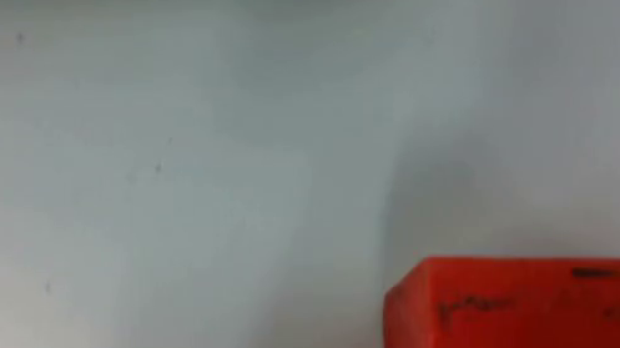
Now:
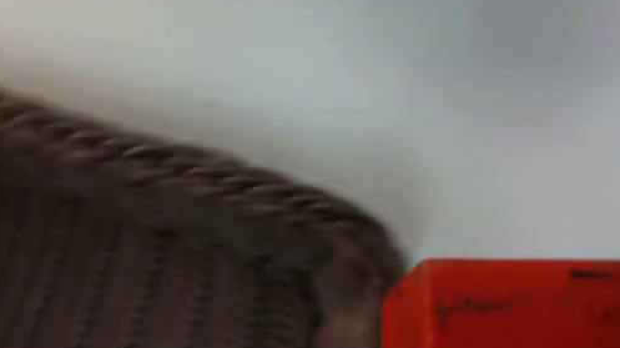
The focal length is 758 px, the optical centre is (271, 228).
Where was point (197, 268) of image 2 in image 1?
out of view
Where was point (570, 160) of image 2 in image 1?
out of view
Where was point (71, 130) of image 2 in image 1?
out of view
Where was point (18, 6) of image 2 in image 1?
out of view
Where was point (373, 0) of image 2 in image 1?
out of view
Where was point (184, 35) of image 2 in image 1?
out of view
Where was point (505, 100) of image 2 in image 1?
out of view
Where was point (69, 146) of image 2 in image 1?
out of view
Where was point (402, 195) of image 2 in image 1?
out of view
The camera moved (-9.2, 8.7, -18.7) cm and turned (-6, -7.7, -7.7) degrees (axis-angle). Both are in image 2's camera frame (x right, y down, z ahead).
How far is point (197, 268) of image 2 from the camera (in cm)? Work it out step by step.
Same point in image 1: out of view, so can't triangulate
Estimated depth ≈ 33.0 cm
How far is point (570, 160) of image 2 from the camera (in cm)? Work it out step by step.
Same point in image 1: out of view, so can't triangulate
Estimated depth ≈ 32.2 cm
